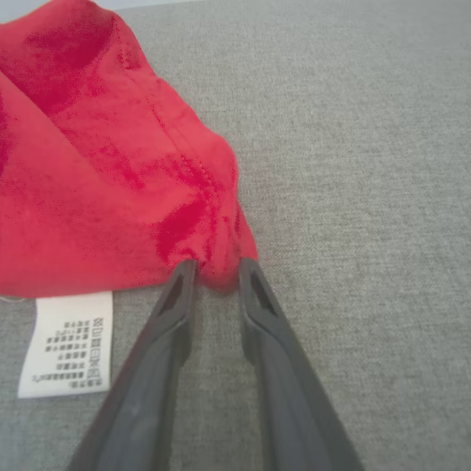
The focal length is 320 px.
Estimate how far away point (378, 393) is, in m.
0.09
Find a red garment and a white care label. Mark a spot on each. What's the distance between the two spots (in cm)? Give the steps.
Red garment: at (75, 171), depth: about 11.6 cm
White care label: at (67, 367), depth: about 9.9 cm
Gap across the image: about 6.7 cm
Depth gap = 11.6 - 9.9 = 1.7 cm
Straight-line distance = sqrt(gap across the image^2 + depth gap^2) = sqrt(6.7^2 + 1.7^2) = 6.9 cm
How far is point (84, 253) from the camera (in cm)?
11.0
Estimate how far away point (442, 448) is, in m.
0.09
